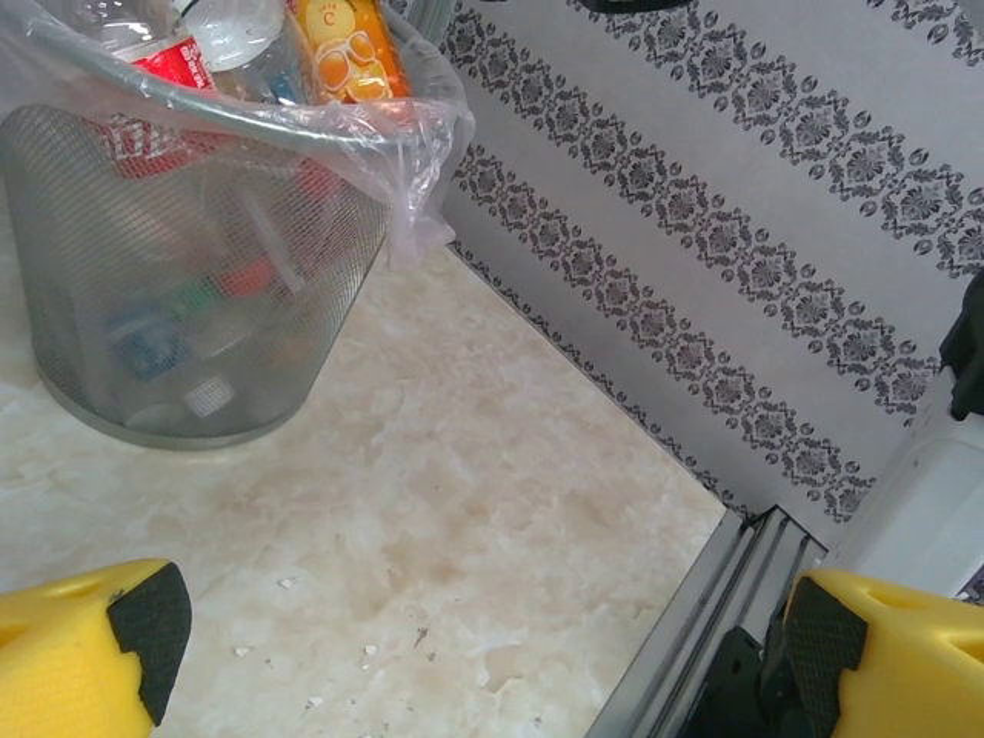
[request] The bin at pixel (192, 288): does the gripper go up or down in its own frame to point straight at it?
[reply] down
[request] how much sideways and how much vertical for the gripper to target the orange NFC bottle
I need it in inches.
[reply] left: 3.1; up: 3.8
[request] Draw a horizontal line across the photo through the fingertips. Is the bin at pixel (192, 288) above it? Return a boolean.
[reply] true
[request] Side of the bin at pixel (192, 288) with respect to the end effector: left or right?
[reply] left
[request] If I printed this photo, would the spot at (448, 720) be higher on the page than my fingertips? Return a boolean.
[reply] false
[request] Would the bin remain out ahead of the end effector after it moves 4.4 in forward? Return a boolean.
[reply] true
